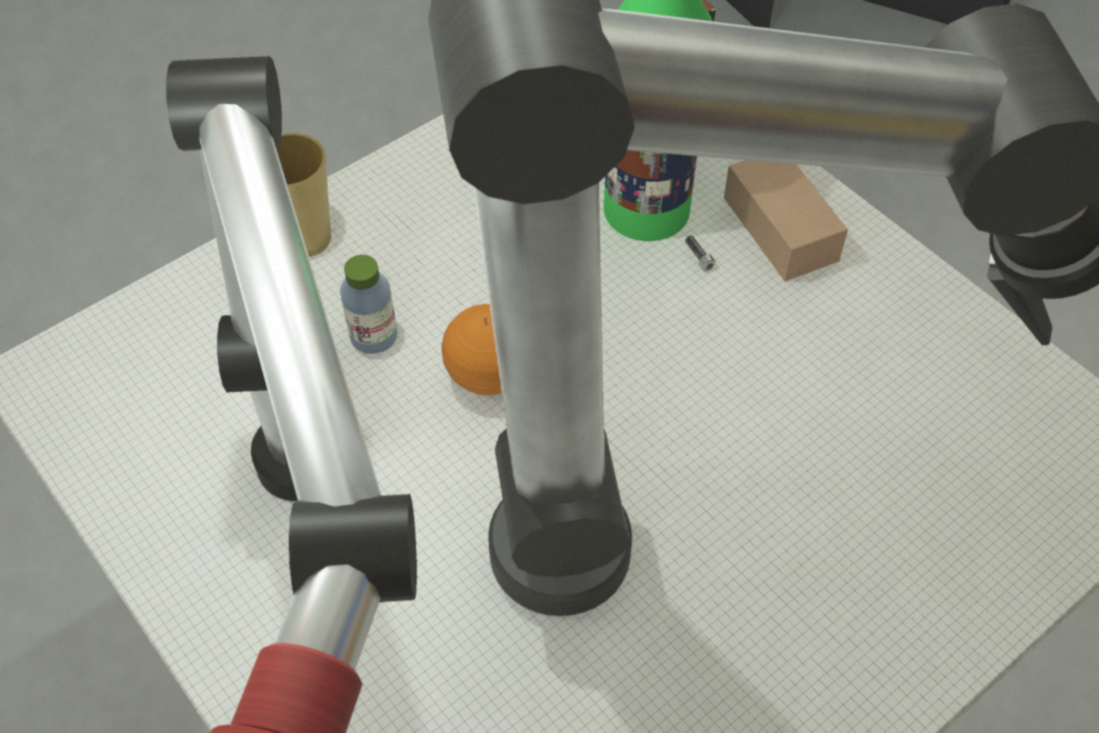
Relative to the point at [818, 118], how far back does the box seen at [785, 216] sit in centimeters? 56.2
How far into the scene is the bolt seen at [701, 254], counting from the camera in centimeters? 123.8
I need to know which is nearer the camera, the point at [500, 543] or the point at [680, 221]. point at [500, 543]
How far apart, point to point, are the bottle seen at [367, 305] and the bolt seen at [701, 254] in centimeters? 33.3
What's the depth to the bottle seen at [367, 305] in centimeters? 112.8
